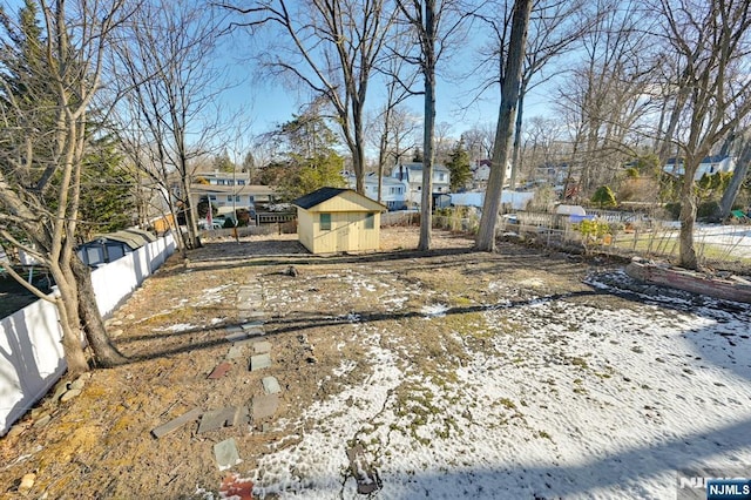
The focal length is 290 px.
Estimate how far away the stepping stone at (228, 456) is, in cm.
224.6
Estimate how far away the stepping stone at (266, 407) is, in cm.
276.8
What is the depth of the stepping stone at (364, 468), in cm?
211.3
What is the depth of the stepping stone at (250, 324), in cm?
443.8
